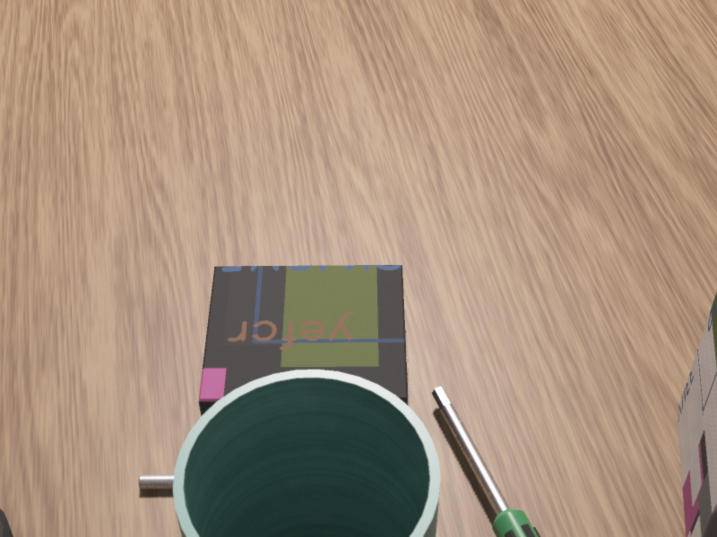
Q1. Estimate the distance between the camera and the box seen at (304, 326). [mm]
A1. 470

Q2. depth from camera for the surface at (702, 363)
[mm]
A2. 430

Q3. i need the depth for the surface at (479, 351)
[mm]
A3. 495

Q4. For this image, determine the depth of the surface at (396, 337). [mm]
A4. 465

Q5. Please determine how far apart the box seen at (304, 326) and the surface at (17, 195) are. [mm]
A5. 191

